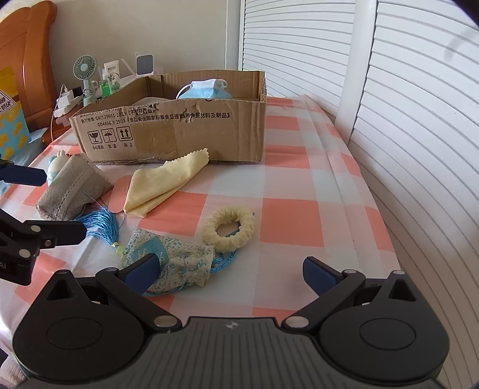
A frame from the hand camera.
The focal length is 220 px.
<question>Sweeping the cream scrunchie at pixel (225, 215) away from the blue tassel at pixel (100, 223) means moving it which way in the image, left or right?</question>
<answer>right</answer>
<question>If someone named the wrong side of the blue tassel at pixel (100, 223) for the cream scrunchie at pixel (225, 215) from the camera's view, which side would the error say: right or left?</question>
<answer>left</answer>
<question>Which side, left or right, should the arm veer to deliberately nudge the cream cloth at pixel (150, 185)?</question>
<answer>left</answer>
